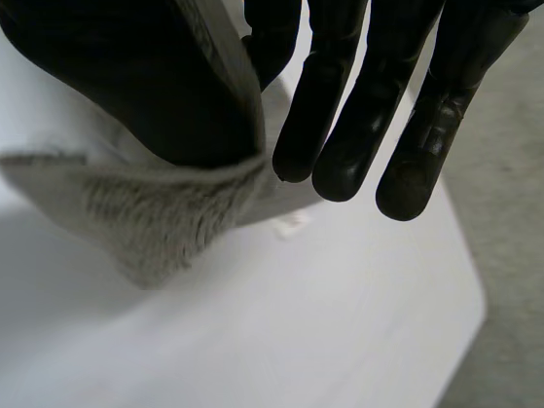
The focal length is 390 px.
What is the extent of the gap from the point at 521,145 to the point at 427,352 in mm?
368

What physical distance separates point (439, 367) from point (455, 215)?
0.290m

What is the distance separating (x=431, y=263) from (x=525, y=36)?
0.379 metres

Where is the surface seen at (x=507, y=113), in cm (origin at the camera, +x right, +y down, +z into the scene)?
(38.5, -14.8, 61.5)

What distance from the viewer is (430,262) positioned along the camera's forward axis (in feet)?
2.046

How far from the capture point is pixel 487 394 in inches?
29.81

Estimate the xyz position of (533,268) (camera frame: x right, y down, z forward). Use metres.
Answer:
(0.453, 0.111, 0.644)

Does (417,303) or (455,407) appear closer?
(417,303)

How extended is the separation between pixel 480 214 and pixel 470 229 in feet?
0.111

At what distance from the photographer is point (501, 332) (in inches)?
27.84

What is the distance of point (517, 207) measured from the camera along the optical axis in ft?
2.094

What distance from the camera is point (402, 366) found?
0.493 metres

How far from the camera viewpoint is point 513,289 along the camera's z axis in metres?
0.675

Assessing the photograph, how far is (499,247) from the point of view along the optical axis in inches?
26.52

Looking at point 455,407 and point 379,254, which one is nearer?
point 379,254

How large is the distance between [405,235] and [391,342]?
6.96 inches

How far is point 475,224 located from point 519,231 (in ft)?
0.233

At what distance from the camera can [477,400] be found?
0.773m

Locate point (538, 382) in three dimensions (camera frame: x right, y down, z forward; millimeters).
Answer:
(492, 329, 684)

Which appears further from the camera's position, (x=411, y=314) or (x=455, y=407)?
(x=455, y=407)

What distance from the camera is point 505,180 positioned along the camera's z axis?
2.102ft
